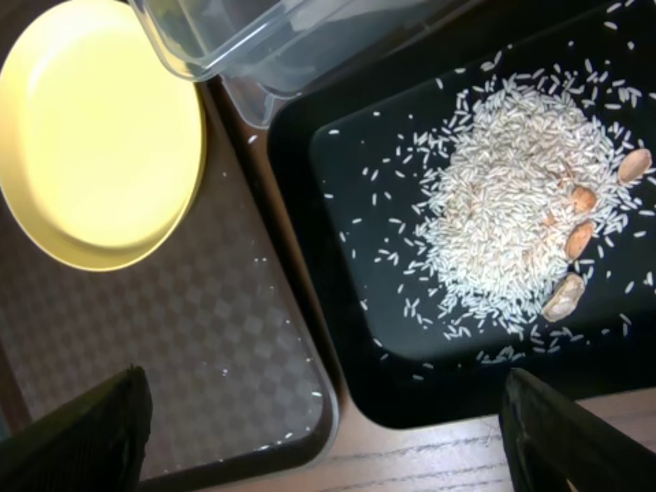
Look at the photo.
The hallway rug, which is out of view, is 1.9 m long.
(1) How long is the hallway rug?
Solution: The hallway rug is 1.9 m long.
(2) Which is nearer in depth, the spot at (x=495, y=204) or the spot at (x=250, y=462)?
Solution: Looks like the spot at (x=495, y=204).
(3) Do you think the plate at (x=99, y=130) or the spot at (x=252, y=23) is closer to the camera?
Solution: Going with the spot at (x=252, y=23).
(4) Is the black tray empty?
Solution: No, it has white grains and a few brown pieces in it.
(5) Would you say the spot at (x=360, y=278) sits under 100 mm away from the camera? (Y/N)
Solution: N
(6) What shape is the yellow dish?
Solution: Round, or slightly oval.
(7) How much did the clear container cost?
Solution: Can't tell from the photo.
